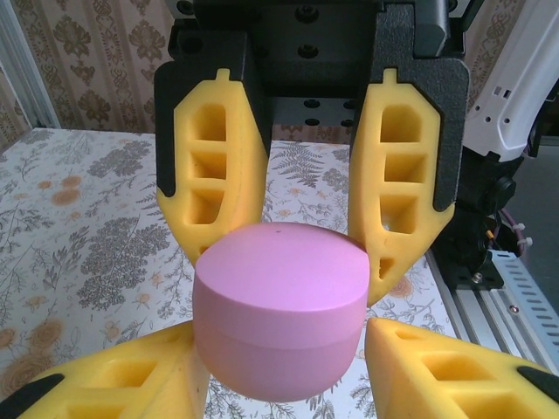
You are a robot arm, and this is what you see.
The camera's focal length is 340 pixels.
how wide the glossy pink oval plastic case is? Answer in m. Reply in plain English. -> A gripper closing on the glossy pink oval plastic case needs an opening of about 0.035 m.
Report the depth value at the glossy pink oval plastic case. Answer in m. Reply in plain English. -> The range from the camera to the glossy pink oval plastic case is 0.064 m.
